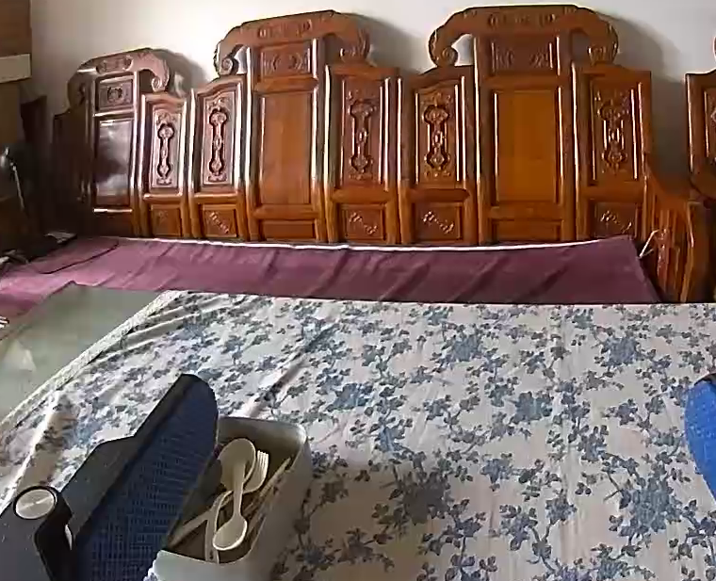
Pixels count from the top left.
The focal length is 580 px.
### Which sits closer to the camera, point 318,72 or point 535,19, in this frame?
point 535,19

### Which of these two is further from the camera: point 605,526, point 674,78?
point 674,78

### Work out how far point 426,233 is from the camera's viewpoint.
approx. 1.6 meters

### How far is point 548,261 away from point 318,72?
approx. 0.9 meters

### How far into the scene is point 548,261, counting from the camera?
approx. 1.3 meters

